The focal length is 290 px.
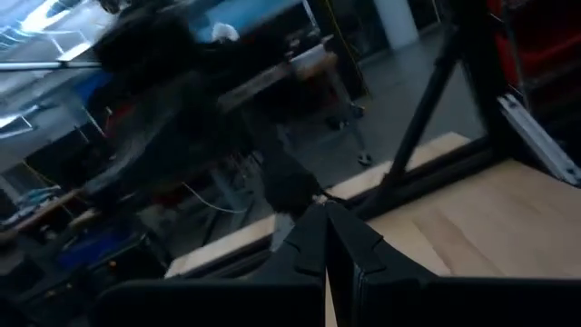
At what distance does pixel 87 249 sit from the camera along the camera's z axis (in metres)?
2.716

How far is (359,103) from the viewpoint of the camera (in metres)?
3.705

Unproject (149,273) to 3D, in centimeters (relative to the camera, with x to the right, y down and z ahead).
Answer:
(-105.4, 79.4, 215.0)

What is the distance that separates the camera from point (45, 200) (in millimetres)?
3028

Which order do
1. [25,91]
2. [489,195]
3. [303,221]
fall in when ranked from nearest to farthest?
[303,221], [489,195], [25,91]

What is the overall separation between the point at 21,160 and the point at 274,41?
16.657 ft

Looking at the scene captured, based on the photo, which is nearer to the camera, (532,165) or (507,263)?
(507,263)

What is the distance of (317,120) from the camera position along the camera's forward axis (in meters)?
3.382

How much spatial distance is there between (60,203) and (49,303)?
3.150 feet

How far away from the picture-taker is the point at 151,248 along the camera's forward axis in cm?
215.4

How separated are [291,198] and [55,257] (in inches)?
127.20

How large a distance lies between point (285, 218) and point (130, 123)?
0.467 meters

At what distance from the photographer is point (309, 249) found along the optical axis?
69 mm

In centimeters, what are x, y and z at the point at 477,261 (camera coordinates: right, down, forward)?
(22.4, 11.5, 35.2)

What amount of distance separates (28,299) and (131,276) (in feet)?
2.870

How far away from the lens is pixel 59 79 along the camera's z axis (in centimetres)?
357.8

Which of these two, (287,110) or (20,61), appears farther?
(20,61)

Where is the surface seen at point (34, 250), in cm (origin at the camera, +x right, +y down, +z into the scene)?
(-232.4, 76.0, 262.5)

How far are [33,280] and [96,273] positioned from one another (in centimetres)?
120.9

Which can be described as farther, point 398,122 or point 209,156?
point 398,122

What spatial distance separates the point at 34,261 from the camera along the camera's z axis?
260.9 centimetres

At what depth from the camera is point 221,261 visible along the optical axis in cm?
60.1

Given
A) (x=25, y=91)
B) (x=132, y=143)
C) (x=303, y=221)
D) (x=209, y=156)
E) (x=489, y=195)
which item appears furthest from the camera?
(x=25, y=91)
